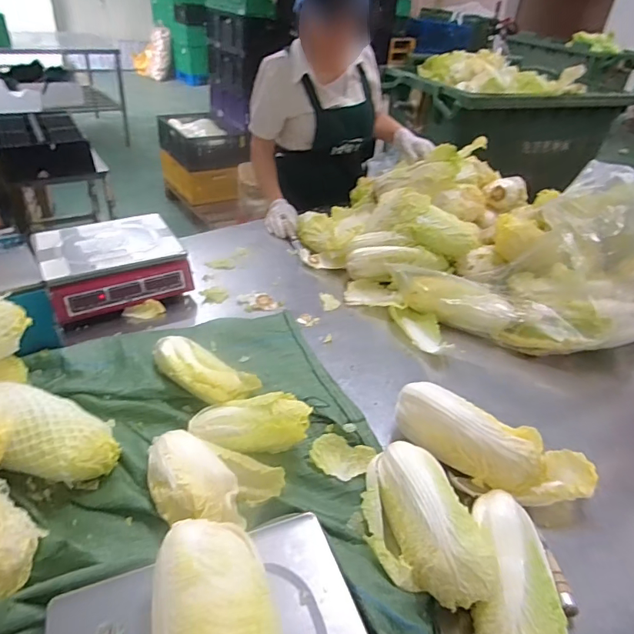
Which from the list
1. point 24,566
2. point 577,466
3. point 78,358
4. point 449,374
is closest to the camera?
point 24,566

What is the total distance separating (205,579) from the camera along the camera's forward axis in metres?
0.411

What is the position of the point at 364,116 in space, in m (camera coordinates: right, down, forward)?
(0.162, -0.685, 1.595)

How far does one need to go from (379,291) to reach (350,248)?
137mm

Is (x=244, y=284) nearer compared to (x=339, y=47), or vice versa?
(x=244, y=284)

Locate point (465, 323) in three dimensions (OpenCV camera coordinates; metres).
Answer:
(0.346, 0.015, 1.085)

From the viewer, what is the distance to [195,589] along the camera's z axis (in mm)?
403

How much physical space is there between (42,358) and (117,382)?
0.491 ft

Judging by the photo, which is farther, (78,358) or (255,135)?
(255,135)

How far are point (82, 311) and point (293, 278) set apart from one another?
51.7cm

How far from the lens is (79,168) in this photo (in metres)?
2.227

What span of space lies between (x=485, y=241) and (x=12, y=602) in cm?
132.6

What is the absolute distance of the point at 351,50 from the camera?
1.444m

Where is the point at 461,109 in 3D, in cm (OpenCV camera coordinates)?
(70.0, -100.7, 226.7)

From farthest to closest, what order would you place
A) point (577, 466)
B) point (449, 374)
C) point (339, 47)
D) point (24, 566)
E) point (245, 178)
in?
point (245, 178)
point (339, 47)
point (449, 374)
point (577, 466)
point (24, 566)

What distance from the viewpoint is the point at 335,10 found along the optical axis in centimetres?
136.6

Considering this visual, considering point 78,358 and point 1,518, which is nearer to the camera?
point 1,518

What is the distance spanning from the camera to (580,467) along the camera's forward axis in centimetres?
74.4

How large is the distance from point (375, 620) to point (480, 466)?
285 mm

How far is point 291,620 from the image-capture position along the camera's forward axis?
47.8 cm

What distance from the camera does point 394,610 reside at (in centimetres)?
55.8

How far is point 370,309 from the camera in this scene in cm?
111.5

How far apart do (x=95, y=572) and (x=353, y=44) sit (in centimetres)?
149.0
